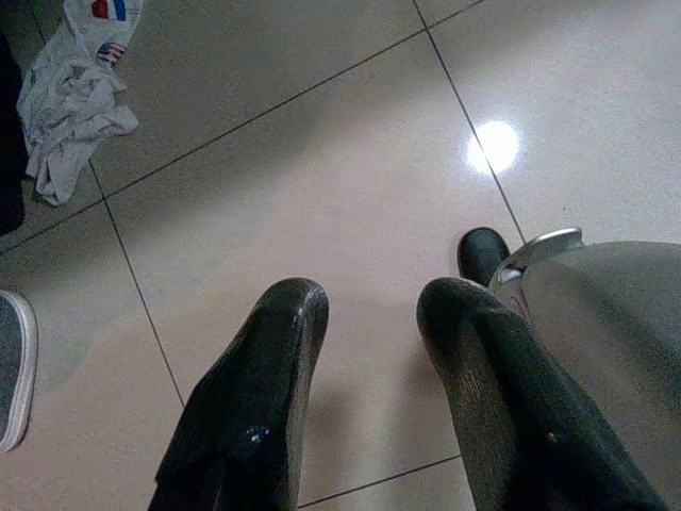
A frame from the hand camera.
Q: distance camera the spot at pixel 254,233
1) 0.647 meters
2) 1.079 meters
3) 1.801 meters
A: 1
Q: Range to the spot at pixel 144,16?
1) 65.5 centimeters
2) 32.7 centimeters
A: 1
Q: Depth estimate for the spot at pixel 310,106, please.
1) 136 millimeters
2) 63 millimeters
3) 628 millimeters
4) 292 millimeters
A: 3
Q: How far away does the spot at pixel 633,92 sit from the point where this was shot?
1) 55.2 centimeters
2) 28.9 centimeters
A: 1
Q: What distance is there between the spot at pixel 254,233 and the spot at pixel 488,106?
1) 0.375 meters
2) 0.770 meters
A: 1
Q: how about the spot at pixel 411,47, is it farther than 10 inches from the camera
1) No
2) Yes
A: 2
